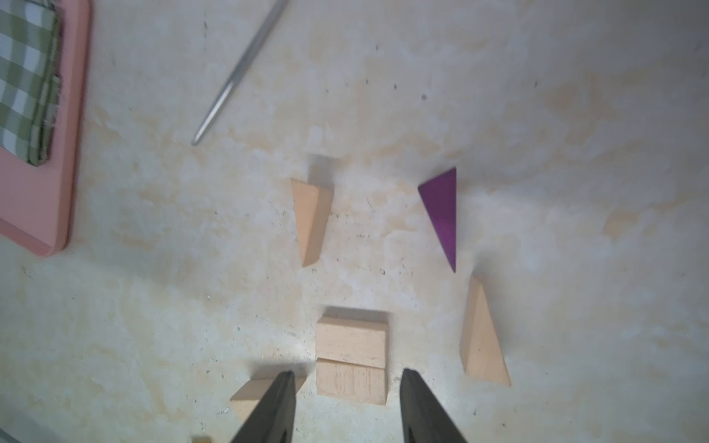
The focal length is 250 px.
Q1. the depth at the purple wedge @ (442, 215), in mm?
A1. 159 millimetres from the camera.

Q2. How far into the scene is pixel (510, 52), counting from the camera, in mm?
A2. Approximately 166 millimetres.

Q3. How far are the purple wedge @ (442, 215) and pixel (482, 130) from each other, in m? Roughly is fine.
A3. Somewhere around 0.07 metres.

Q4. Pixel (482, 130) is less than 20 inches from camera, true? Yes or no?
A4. yes

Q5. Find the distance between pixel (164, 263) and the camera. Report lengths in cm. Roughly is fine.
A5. Close to 27 centimetres.

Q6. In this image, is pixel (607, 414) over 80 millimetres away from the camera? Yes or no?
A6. yes

